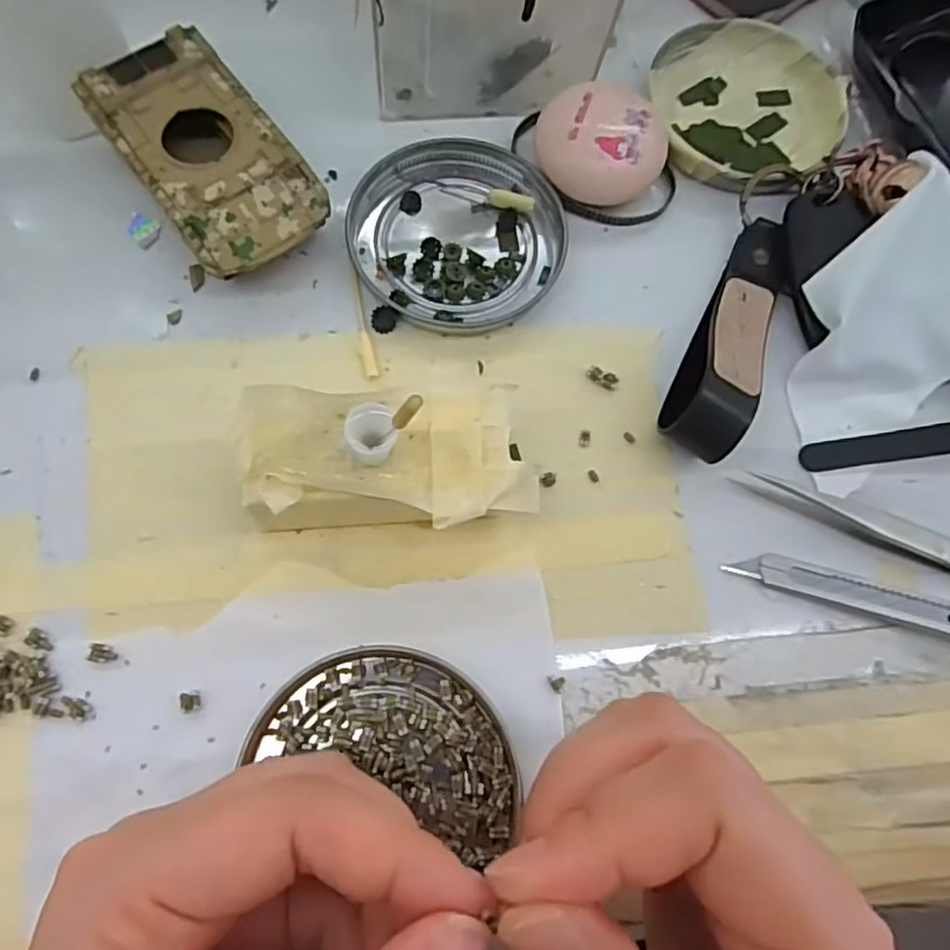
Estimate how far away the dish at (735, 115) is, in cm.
27.9
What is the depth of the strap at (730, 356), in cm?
23.7
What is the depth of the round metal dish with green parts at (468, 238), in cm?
25.4
